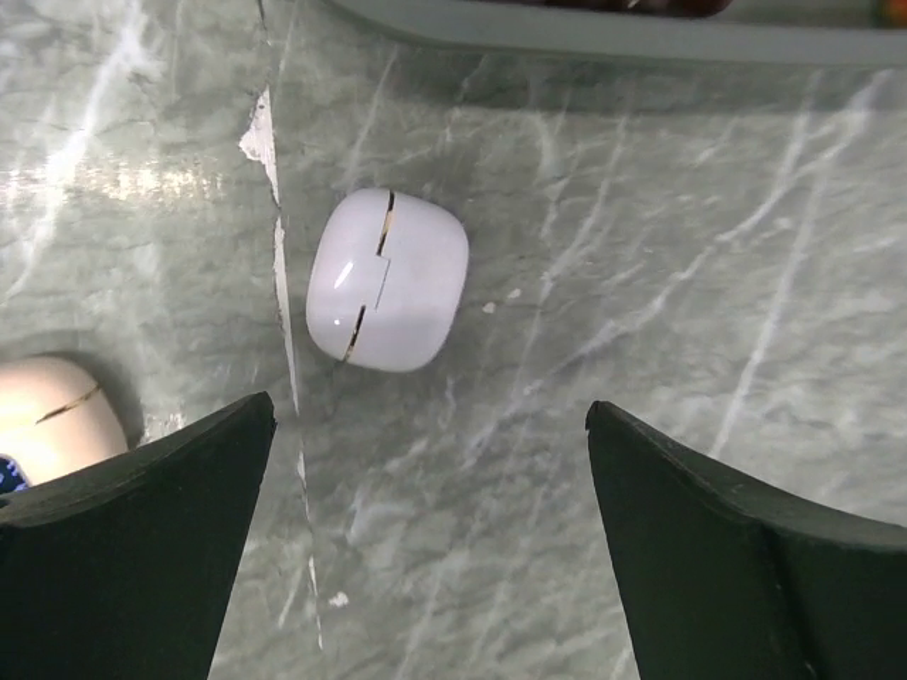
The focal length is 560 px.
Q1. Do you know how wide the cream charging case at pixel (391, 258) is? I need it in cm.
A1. 4.4 cm

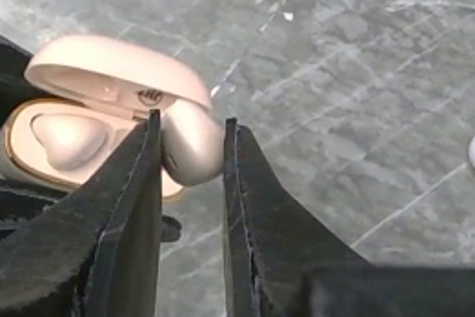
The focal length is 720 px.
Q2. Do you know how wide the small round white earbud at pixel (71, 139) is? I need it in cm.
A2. 1.6 cm

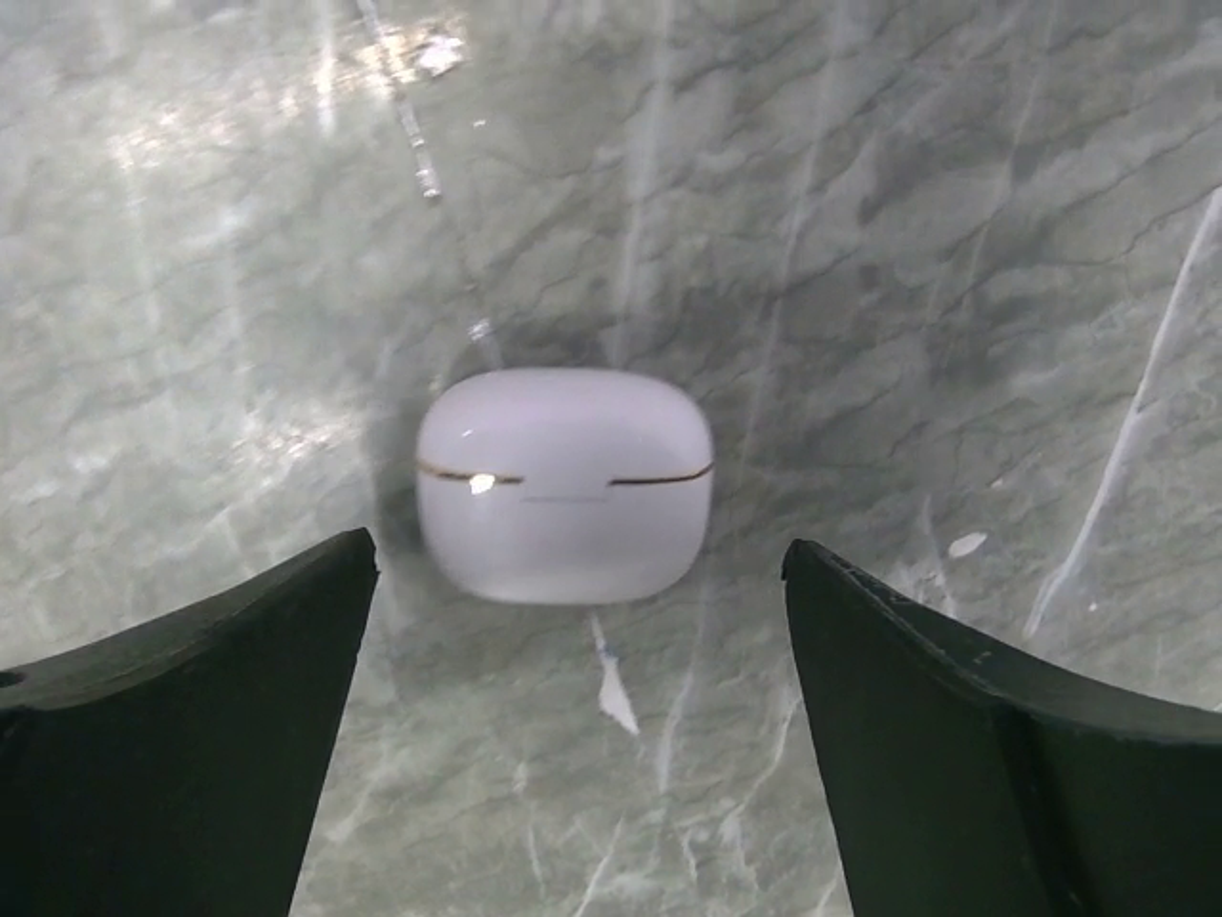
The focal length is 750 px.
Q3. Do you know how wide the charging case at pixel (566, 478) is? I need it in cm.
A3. 5.2 cm

